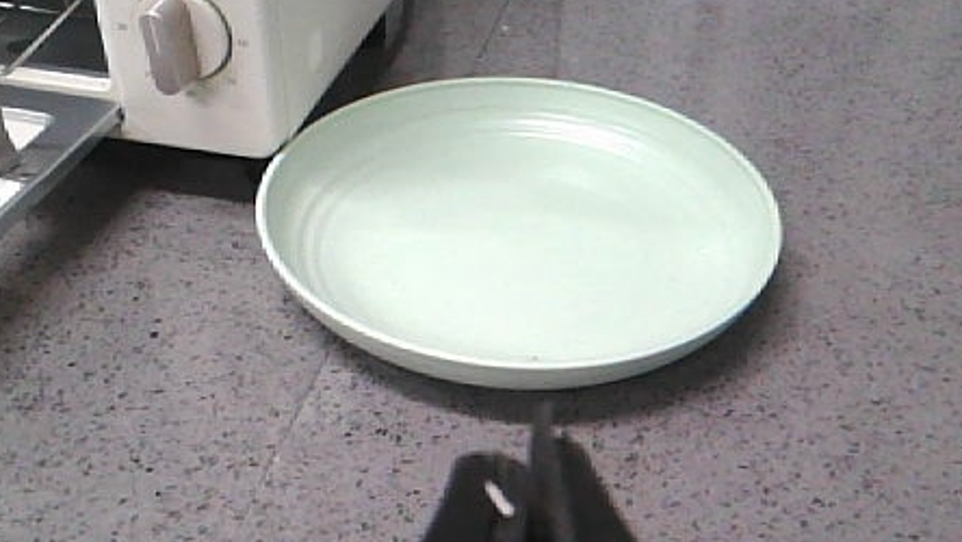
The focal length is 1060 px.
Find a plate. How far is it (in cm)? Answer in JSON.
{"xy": [516, 233], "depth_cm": 42.6}
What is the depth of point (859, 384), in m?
0.366
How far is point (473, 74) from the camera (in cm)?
54.8
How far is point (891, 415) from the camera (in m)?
0.355
